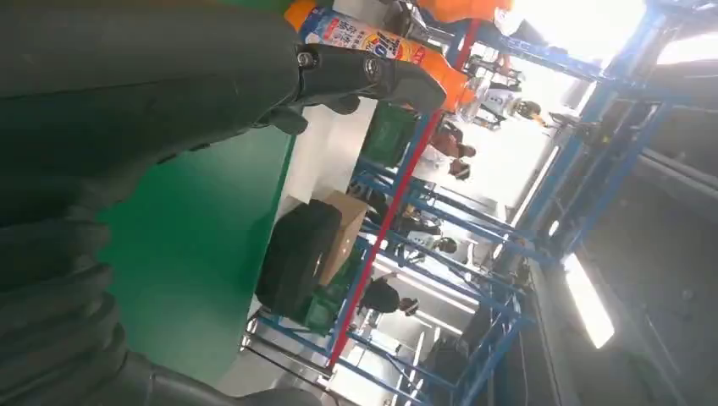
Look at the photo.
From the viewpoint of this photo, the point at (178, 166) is 40.2 cm away.
